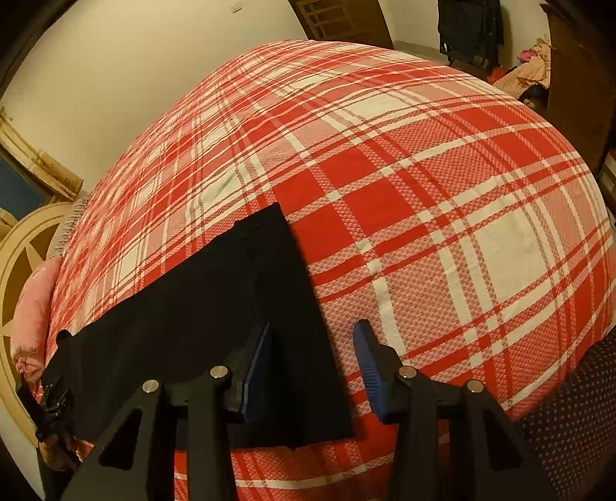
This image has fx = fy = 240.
[request] Straight-line distance, the point at x=432, y=367 to the point at x=128, y=142 (cm)? A rough figure will do.
[reply] roughly 251 centimetres
[request] Which of these is closer to the viewer: the point at x=198, y=270 or the point at x=269, y=444?
[reply] the point at x=269, y=444
[request] Please determine how far apart the point at x=453, y=275 and the point at x=342, y=444 are. Measure in cm. A rough figure will do.
[reply] roughly 10 centimetres
[request] Now find how far the point at x=497, y=274 is from the point at x=198, y=270. Measure in cm. A rough figure will do.
[reply] roughly 19 centimetres
[request] Could you estimate how far the point at x=432, y=367 is from the camera (cm)? A rough figure will do.
[reply] roughly 9 centimetres
[request] What depth would a depth sensor at the camera report for the point at x=342, y=444 (cm)? A rough figure will do.
[reply] roughly 9 centimetres
[request] Which one is closer to the lens, the point at x=128, y=142 or the point at x=497, y=274, in this image?
[reply] the point at x=497, y=274
